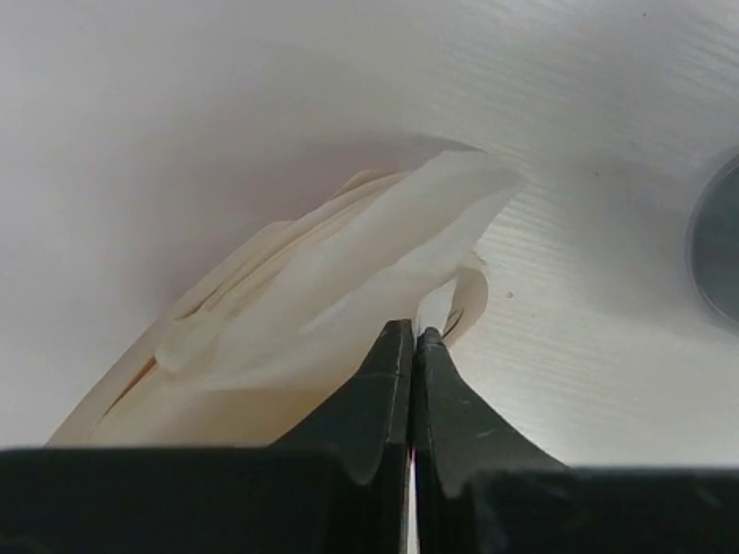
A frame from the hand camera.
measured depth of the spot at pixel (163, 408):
190mm
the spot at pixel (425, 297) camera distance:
197mm
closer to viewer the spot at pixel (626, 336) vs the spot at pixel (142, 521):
the spot at pixel (142, 521)
